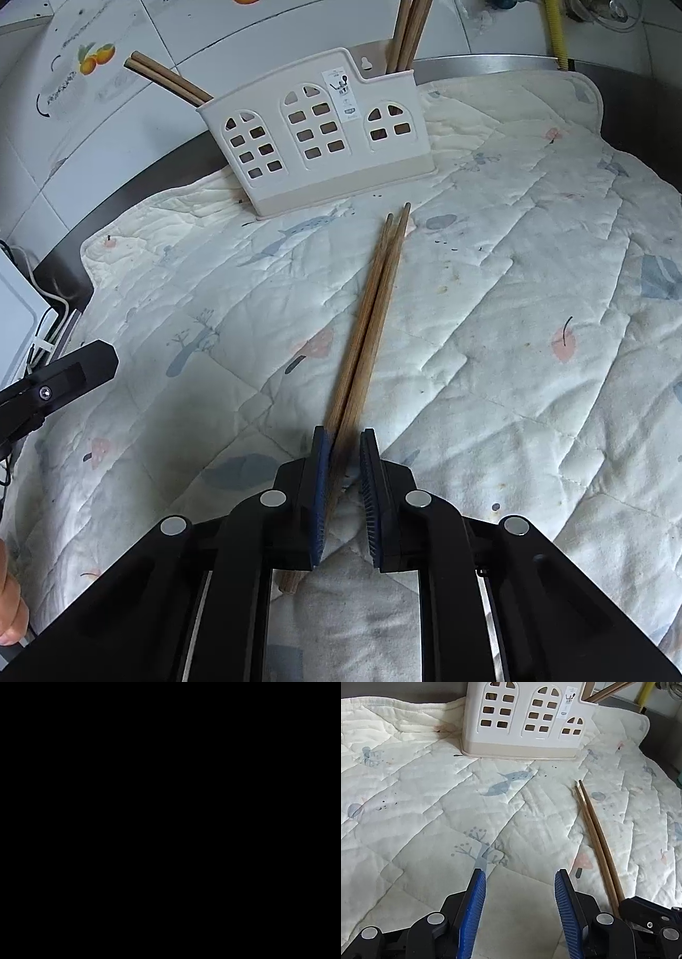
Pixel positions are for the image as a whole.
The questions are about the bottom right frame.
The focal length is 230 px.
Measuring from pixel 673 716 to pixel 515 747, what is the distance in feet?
1.83

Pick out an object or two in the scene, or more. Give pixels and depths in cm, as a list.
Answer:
- holder [525, 716]: 28.4 cm

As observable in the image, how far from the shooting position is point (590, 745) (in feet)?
1.42

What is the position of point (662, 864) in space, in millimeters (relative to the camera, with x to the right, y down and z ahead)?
(190, 56, 238)

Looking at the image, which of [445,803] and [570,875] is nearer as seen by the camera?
[570,875]

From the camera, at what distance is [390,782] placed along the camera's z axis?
0.24m

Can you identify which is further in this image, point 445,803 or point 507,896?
point 445,803

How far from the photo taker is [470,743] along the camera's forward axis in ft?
0.99

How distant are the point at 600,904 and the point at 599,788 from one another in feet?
0.63

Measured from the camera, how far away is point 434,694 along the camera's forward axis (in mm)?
291

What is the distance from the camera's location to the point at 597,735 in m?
0.44

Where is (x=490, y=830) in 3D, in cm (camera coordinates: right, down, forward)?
(-2.1, 1.0, 22.4)

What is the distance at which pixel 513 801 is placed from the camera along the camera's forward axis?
263 mm

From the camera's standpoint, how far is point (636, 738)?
0.48 metres

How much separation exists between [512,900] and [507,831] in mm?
73

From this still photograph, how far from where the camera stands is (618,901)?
0.19 m

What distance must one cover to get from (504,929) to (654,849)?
0.715ft

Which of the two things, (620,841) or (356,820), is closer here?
(356,820)
